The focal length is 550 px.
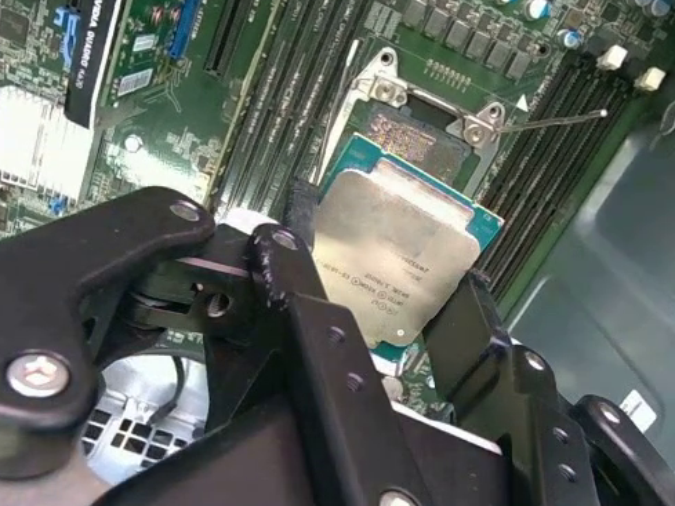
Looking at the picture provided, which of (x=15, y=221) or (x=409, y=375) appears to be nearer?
(x=15, y=221)

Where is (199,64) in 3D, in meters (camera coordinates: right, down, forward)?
(-0.062, -0.085, 0.251)

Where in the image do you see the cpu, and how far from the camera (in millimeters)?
(389, 264), 141 millimeters

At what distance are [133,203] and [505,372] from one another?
8.1 cm

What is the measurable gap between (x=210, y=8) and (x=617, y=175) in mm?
205

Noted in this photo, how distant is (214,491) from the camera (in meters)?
0.059

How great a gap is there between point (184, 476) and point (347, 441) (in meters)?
0.019

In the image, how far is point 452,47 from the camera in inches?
9.69

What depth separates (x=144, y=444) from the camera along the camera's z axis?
1.075 feet

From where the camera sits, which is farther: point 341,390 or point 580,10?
point 580,10

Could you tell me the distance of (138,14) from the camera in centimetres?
18.7

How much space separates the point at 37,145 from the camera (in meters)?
0.256

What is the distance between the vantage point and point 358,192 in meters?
0.134

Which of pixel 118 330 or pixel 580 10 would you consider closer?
pixel 118 330

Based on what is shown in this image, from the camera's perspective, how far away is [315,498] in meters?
0.064

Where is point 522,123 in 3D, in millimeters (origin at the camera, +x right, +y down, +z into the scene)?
(88, -61, 261)

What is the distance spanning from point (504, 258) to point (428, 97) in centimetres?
9.3

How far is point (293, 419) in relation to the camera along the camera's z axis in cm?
7.4
